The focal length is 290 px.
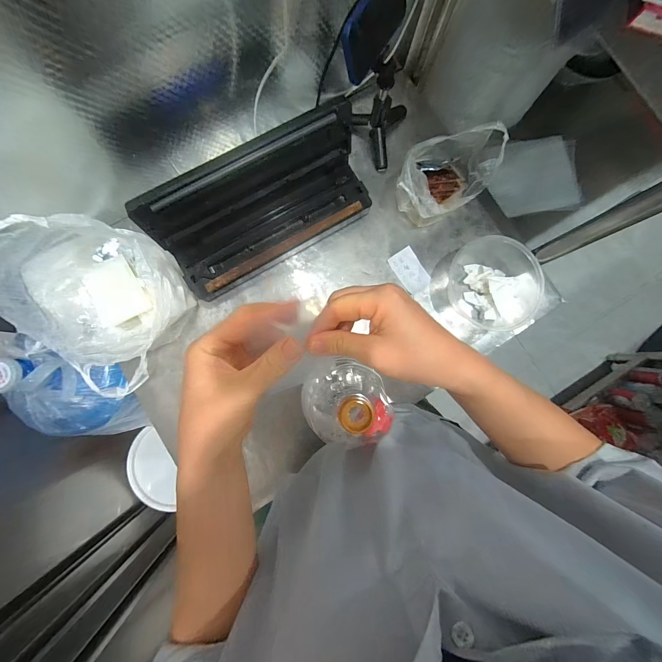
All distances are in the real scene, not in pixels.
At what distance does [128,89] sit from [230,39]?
8.67 inches

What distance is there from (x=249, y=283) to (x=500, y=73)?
2.211 ft

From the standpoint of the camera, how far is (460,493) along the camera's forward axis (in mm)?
255

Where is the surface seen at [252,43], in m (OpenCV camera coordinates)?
(-0.157, -0.577, 0.591)

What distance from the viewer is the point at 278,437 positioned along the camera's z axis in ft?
1.771

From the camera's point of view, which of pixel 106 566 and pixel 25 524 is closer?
pixel 106 566

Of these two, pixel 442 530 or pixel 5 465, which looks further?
pixel 5 465

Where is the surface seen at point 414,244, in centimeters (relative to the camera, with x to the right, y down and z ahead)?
(16.8, -17.5, 59.5)

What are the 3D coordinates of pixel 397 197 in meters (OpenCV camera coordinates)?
(0.130, -0.260, 0.572)

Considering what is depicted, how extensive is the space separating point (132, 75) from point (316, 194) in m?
0.415

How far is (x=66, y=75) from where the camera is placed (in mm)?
513

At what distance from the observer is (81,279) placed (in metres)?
0.498

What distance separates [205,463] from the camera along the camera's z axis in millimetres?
212

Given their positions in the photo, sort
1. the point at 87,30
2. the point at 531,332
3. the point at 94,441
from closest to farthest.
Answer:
the point at 87,30
the point at 94,441
the point at 531,332

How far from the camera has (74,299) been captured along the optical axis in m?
0.510

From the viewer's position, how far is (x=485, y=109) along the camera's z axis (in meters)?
0.664

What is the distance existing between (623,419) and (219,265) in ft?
5.501

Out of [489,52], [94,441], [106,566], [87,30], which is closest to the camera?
[87,30]

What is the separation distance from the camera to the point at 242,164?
0.463 metres

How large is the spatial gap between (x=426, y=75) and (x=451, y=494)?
0.810 meters

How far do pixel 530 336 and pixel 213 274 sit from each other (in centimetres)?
153.7

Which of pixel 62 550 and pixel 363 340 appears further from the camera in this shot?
pixel 62 550

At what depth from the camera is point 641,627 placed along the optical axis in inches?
5.85
